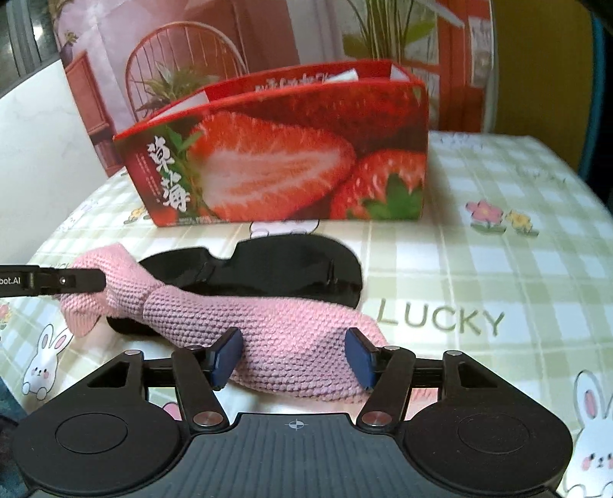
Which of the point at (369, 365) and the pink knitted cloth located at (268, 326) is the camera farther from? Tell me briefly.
I think the pink knitted cloth located at (268, 326).
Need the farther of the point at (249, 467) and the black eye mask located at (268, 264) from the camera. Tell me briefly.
The black eye mask located at (268, 264) is farther.
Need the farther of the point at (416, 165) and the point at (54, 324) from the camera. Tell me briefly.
The point at (54, 324) sits farther back.
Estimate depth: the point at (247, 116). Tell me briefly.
Estimated at 210 millimetres.
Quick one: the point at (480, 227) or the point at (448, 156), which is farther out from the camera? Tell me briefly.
The point at (448, 156) is further.
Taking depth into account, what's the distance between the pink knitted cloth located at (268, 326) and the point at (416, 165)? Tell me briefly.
Roughly 177 millimetres.
